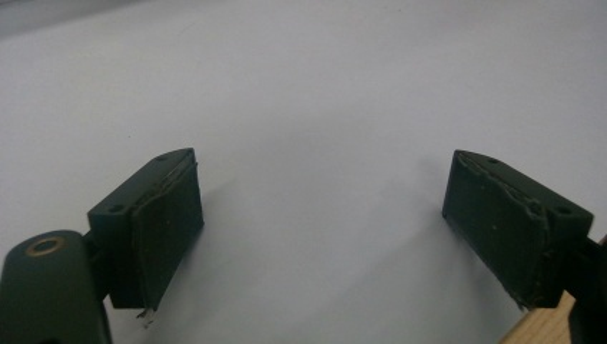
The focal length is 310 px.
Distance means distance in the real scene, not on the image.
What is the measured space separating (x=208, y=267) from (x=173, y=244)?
21mm

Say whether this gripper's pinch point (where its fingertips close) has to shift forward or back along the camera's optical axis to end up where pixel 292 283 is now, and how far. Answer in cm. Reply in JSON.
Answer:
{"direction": "back", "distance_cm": 2.1}

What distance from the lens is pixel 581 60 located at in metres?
0.155

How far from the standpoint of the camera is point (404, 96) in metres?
0.136

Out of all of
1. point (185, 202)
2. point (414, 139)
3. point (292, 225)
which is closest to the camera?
point (185, 202)

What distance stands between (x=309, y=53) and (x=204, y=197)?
89mm

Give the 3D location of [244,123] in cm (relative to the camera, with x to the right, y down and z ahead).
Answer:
(-2.4, -1.9, 12.5)

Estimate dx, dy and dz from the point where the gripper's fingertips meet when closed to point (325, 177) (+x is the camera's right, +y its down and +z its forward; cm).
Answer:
(-0.2, 0.0, 0.0)

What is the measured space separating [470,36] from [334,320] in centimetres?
16.0

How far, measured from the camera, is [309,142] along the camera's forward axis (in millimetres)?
121

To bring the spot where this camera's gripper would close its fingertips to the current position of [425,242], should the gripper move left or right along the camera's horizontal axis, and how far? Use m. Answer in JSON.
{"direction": "right", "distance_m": 0.029}

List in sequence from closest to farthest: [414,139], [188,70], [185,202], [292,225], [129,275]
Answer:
[129,275], [185,202], [292,225], [414,139], [188,70]

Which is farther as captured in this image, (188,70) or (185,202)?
(188,70)

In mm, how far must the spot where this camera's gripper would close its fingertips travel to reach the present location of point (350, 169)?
8

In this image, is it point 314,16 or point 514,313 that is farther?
point 314,16

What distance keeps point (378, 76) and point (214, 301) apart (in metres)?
0.115

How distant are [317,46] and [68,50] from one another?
12.1 centimetres

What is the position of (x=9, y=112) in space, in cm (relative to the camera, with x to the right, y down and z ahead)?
(-12.0, -2.4, 12.6)

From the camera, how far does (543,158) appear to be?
11.9cm

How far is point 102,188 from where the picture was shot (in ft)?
0.351

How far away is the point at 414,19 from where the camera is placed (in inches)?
6.78

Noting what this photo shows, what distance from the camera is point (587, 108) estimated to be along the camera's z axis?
13.6 centimetres

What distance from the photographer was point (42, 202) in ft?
0.339

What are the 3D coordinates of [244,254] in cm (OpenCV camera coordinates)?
(-1.8, 2.5, 9.5)

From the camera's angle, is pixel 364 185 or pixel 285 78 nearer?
pixel 364 185

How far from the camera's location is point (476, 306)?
0.088 metres

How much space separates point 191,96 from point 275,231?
2.87 inches
